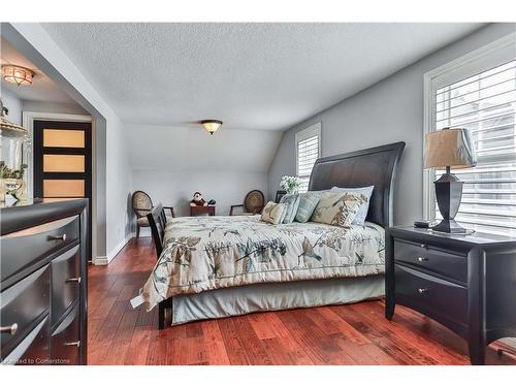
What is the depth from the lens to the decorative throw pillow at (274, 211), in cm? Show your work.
Edges: (262, 210), (284, 215)
Physical size across the view ≈ 24.2 cm
Size in the image = √((284 - 262)² + (215 - 210)²) = 23 px
Focal length ≈ 280 px
Depth = focal length · physical size / size in the image = 280 · 24.2 / 23 = 294.6 cm
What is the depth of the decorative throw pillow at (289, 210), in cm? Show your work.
Edges: (289, 194), (289, 223)
Physical size across the view ≈ 31.6 cm
Size in the image = 223 - 194 = 29 px
Depth = focal length · physical size / size in the image = 280 · 31.6 / 29 = 305.1 cm
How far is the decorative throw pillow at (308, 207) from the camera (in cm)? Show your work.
Edges: (312, 191), (298, 222)
Physical size across the view ≈ 37.4 cm
Size in the image = √((312 - 298)² + (222 - 191)²) = 34 px
Depth = focal length · physical size / size in the image = 280 · 37.4 / 34 = 308.0 cm
